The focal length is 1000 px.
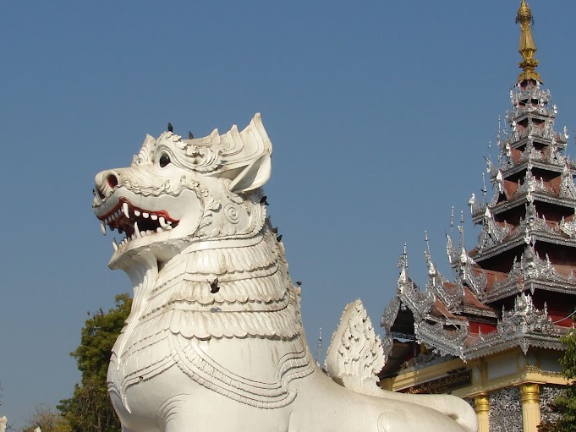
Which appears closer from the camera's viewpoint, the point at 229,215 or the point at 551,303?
the point at 229,215

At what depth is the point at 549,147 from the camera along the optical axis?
26.6m

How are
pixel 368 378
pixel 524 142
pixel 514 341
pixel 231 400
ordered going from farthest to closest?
1. pixel 524 142
2. pixel 514 341
3. pixel 368 378
4. pixel 231 400

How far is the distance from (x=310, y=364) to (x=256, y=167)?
1.22m

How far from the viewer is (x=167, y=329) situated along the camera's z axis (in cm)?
547

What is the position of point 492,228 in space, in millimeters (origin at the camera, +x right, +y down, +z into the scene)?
(5099, 318, 25195)

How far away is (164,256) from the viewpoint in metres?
5.89

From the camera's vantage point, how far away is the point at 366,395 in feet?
20.6

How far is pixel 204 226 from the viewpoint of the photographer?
579 centimetres

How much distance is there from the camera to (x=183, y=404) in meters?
5.33

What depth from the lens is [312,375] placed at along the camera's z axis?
19.0ft

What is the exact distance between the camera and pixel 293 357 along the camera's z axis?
18.6ft

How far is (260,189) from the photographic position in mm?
6134

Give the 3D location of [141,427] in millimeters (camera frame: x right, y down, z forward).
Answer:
(-831, 1202, 5660)

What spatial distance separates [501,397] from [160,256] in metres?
16.8

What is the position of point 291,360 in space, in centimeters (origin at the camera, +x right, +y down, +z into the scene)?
(2, 82, 566)

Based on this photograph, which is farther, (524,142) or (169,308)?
(524,142)

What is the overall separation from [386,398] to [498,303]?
59.4 feet

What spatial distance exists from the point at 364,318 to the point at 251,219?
119 centimetres

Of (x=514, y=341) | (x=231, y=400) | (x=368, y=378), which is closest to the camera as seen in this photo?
(x=231, y=400)

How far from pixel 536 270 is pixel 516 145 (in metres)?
5.03

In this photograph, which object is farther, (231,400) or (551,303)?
(551,303)

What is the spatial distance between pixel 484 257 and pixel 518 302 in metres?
3.98
